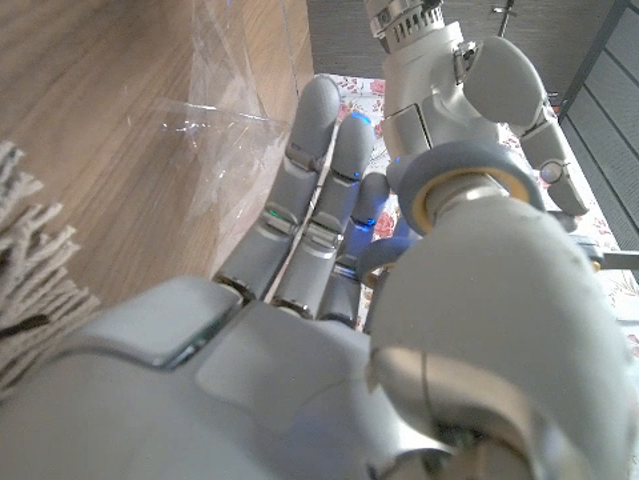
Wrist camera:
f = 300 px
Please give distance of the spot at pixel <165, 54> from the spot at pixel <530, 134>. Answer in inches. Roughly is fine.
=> 11 in.
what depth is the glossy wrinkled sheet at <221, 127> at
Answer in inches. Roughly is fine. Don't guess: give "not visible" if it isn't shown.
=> 12 in.
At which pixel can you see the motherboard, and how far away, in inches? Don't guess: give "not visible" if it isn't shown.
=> not visible
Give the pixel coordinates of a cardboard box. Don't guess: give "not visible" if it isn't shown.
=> not visible
